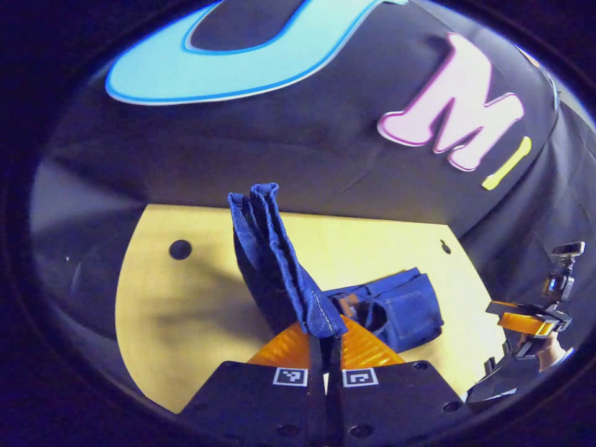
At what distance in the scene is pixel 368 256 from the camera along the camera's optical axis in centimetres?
48.5

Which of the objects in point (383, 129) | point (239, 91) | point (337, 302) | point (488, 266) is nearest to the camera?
point (239, 91)

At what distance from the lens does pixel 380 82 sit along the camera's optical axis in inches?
6.82

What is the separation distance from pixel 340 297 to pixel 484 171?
51.6 centimetres

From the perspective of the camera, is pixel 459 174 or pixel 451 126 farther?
pixel 459 174

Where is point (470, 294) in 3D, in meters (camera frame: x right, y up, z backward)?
(0.578, -0.280, -0.446)

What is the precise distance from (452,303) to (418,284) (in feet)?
0.653

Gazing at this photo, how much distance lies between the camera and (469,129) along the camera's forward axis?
8.43 inches

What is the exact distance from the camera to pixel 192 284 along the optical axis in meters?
0.342

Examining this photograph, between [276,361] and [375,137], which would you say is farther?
[375,137]

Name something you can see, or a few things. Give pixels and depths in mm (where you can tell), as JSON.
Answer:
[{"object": "back pocket", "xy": [411, 310], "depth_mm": 349}, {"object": "table", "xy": [178, 310], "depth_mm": 293}, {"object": "jeans", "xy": [277, 260], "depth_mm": 118}, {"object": "doubled cuffs", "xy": [256, 195]}]

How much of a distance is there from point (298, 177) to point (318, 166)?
0.157ft

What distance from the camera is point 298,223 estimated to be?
51.0 cm

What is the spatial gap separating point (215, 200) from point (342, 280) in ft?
1.156

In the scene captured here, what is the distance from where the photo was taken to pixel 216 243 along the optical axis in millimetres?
425

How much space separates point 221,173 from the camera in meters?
0.335

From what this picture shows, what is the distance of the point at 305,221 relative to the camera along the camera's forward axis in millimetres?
518

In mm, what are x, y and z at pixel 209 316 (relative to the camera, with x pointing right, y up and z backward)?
(-170, -189, -304)
